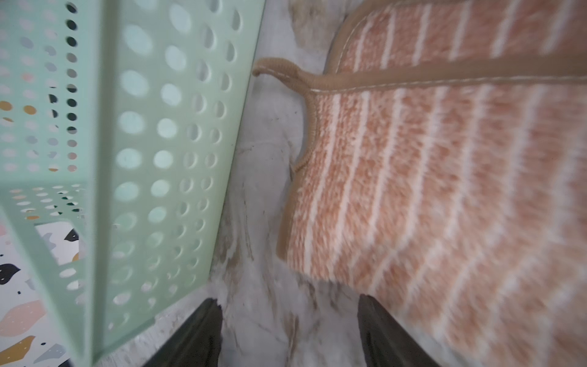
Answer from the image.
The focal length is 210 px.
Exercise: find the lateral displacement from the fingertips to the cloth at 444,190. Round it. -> 7 cm right or so.
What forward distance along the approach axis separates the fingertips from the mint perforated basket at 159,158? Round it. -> The mint perforated basket at 159,158 is 3 cm ahead.
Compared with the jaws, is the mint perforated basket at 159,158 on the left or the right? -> Left, I think.
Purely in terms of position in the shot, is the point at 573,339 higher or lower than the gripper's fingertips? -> The point at 573,339 is lower in the shot.
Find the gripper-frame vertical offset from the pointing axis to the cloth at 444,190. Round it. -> The up/down offset of the cloth at 444,190 from the tool axis, in the gripper's frame, is 5 cm up.
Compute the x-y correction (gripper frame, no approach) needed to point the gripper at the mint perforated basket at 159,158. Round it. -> Move the gripper 6 cm left and 6 cm up.
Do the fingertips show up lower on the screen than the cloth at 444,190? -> Yes.
